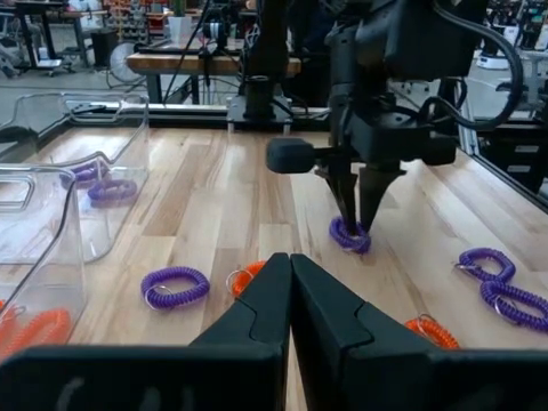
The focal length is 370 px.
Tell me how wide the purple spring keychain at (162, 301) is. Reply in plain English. Measured across, the purple spring keychain at (162, 301) comes to 5.3 cm.
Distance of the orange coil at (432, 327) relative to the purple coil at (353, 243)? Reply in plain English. The straight-line distance between the purple coil at (353, 243) and the orange coil at (432, 327) is 11.9 cm.
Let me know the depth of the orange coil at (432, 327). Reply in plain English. From the viewpoint of this photo, the orange coil at (432, 327) is 27.2 cm away.
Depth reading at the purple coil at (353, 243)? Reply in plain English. The purple coil at (353, 243) has a depth from the camera of 37.3 cm.
